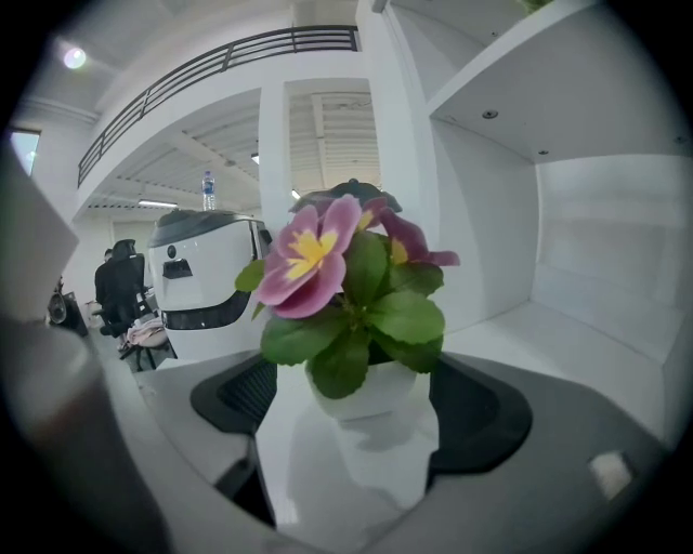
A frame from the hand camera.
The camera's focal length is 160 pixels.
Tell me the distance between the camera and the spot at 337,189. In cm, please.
roughly 58.4 cm
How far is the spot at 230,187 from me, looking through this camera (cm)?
roughly 305.5 cm
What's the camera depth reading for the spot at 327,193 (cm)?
roughly 58.7 cm
